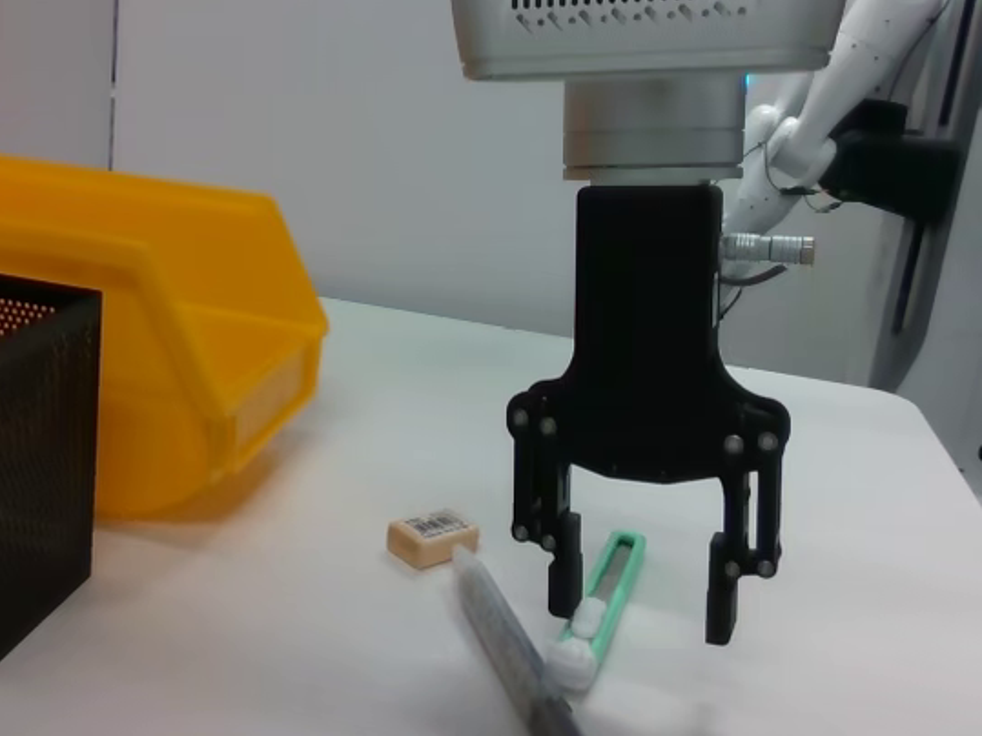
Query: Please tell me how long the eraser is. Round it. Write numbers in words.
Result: Four centimetres
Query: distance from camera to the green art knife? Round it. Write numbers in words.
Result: Forty-three centimetres
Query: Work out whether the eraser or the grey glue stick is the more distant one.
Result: The eraser
